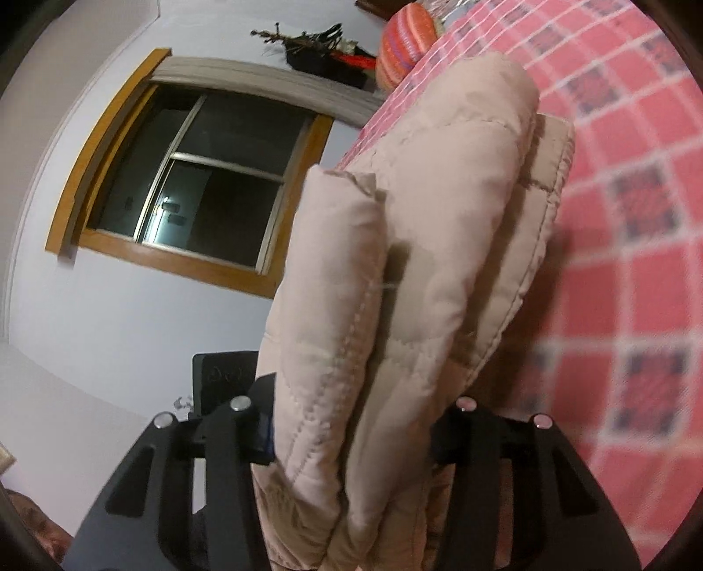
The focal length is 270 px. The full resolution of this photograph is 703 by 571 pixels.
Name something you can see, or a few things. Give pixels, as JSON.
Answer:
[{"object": "orange striped pillow", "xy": [404, 39]}]

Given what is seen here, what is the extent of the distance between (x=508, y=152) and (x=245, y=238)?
190.9 cm

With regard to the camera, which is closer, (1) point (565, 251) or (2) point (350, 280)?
(2) point (350, 280)

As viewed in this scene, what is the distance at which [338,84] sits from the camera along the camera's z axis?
175.1 centimetres

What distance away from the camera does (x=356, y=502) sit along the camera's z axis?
70mm

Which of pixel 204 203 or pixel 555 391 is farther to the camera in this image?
pixel 204 203

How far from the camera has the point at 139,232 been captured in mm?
1474

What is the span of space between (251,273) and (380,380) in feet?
5.78

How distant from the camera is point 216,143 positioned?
5.644 feet

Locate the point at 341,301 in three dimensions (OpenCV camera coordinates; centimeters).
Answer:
(-0.3, 0.4, 6.6)

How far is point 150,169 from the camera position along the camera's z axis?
1559 mm

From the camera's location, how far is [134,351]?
1.29 meters

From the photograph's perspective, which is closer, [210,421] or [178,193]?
[210,421]

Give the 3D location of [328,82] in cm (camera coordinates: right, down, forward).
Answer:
(-20.3, -166.4, 172.4)

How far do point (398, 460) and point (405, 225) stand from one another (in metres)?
0.07

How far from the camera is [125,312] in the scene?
4.285 feet

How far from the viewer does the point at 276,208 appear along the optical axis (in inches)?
71.57

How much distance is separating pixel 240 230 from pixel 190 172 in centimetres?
68.3
